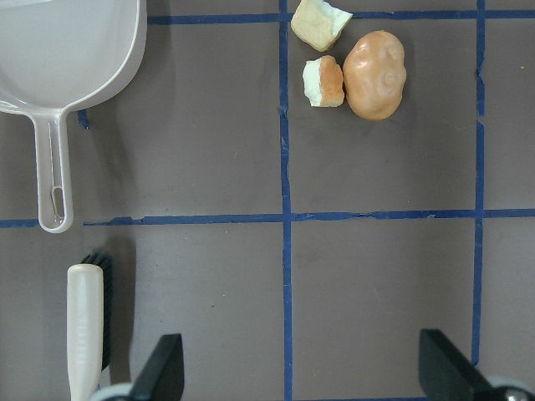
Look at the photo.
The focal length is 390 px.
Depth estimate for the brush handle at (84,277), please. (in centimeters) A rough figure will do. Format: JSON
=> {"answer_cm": 43}
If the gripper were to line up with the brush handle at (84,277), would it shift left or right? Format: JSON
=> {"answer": "left"}
